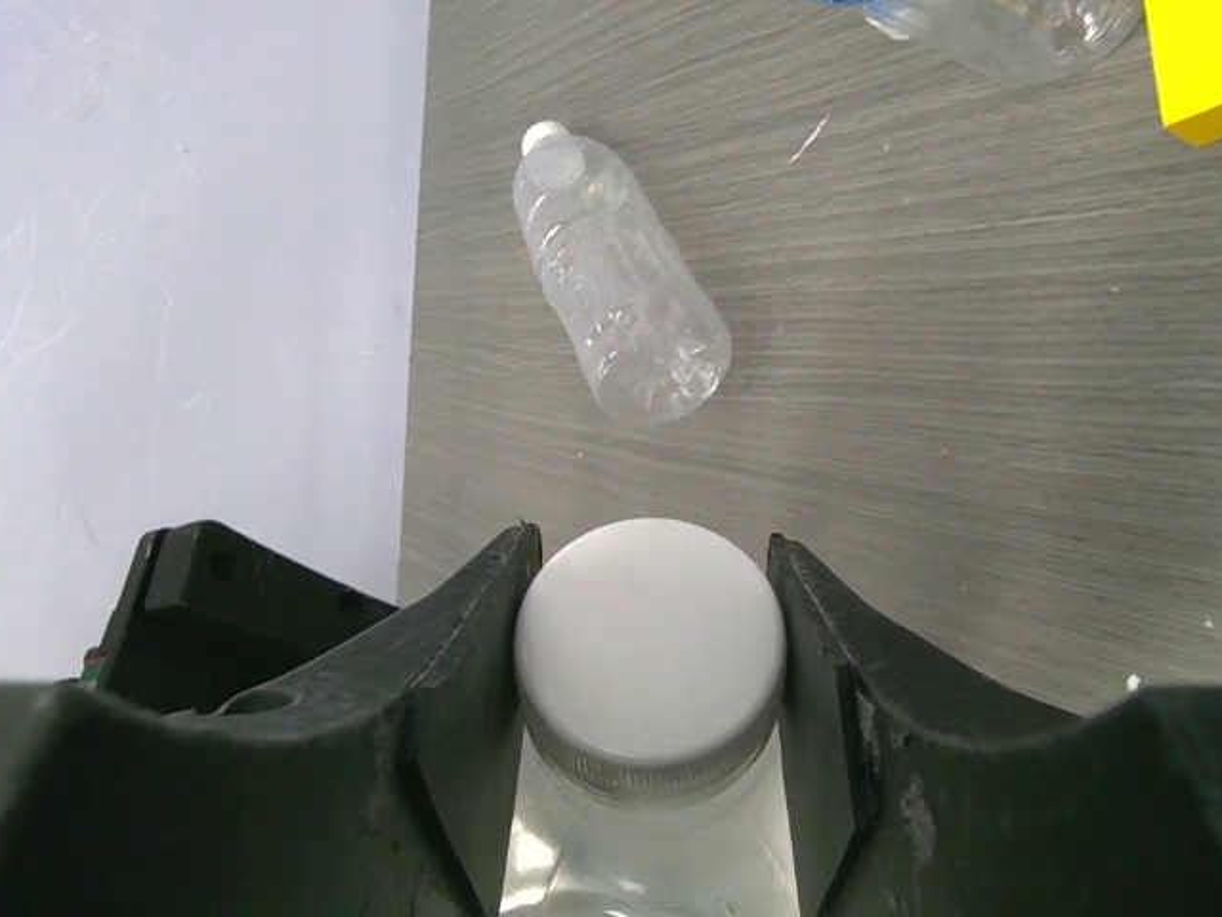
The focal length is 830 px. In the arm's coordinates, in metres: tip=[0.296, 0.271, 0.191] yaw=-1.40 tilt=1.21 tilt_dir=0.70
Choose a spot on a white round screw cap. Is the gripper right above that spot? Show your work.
White round screw cap: at (650, 616)
Going straight down, the gripper lands at: (1107, 537)
Gap right in the image ~ 0.025 m (as if seen from straight overhead; perspective puts the point's pixel left of the landing spot)
Gap up in the image ~ -0.007 m
Image right, in the arm's axes = (cos(yaw), sin(yaw)) = (cos(-1.40), sin(-1.40)) = (0.170, -0.985)
Image up, in the arm's axes = (-sin(yaw), cos(yaw)) = (0.985, 0.170)
Move = gap right * image right + gap up * image up = 0.025 * (0.170, -0.985) + (-0.007) * (0.985, 0.170) = (-0.003, -0.026) m
New position = tip + move = (0.296, 0.271) + (-0.003, -0.026) = (0.293, 0.245) m
Distance to move = sqrt((-0.003)**2 + (-0.026)**2) = 0.026 m
Lined up (within 0.02 m)? 0.026 >= 0.02, so no
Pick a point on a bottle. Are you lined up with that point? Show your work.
Bottle: at (644, 325)
Going straight down, the gripper lands at: (1107, 537)
Gap right in the image ~ -0.148 m
Gap up in the image ~ 0.082 m
Image right, in the arm's axes = (cos(yaw), sin(yaw)) = (cos(-1.40), sin(-1.40)) = (0.170, -0.985)
Image up, in the arm's axes = (-sin(yaw), cos(yaw)) = (0.985, 0.170)
Move = gap right * image right + gap up * image up = -0.148 * (0.170, -0.985) + 0.082 * (0.985, 0.170) = (0.056, 0.160) m
New position = tip + move = (0.296, 0.271) + (0.056, 0.160) = (0.352, 0.431) m
Distance to move = sqrt(0.056**2 + 0.160**2) = 0.170 m
Lined up (within 0.02 m)? 0.170 >= 0.02, so no
